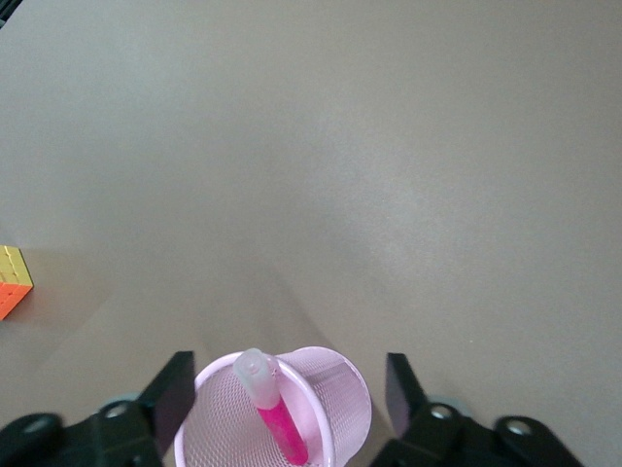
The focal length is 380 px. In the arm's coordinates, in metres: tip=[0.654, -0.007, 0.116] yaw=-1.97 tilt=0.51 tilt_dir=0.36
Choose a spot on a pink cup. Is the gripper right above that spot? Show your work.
Pink cup: at (341, 388)
Going straight down, the gripper lands at: (321, 373)
Gap right in the picture ~ 0.002 m
Gap up in the picture ~ -0.010 m
Picture right, in the arm's axes = (cos(yaw), sin(yaw)) = (cos(-1.97), sin(-1.97)) = (-0.389, -0.921)
Picture up, in the arm's axes = (-sin(yaw), cos(yaw)) = (0.921, -0.389)
Move = gap right * picture right + gap up * picture up = 0.002 * (-0.389, -0.921) + (-0.010) * (0.921, -0.389) = (-0.010, 0.002) m
Goal = tip + move = (0.654, -0.007) + (-0.010, 0.002) = (0.644, -0.005) m
Length of the move = sqrt((-0.010)**2 + 0.002**2) = 0.010 m
Lined up (within 0.02 m)? 0.010 < 0.02, so yes
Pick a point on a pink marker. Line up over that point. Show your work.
Pink marker: at (274, 413)
Going straight down, the gripper lands at: (321, 373)
Gap right in the picture ~ -0.027 m
Gap up in the picture ~ -0.020 m
Picture right, in the arm's axes = (cos(yaw), sin(yaw)) = (cos(-1.97), sin(-1.97)) = (-0.389, -0.921)
Picture up, in the arm's axes = (-sin(yaw), cos(yaw)) = (0.921, -0.389)
Move = gap right * picture right + gap up * picture up = -0.027 * (-0.389, -0.921) + (-0.020) * (0.921, -0.389) = (-0.008, 0.033) m
Goal = tip + move = (0.654, -0.007) + (-0.008, 0.033) = (0.646, 0.026) m
Length of the move = sqrt((-0.008)**2 + 0.033**2) = 0.034 m
Lined up before moving (within 0.02 m)? 0.034 >= 0.02, so no
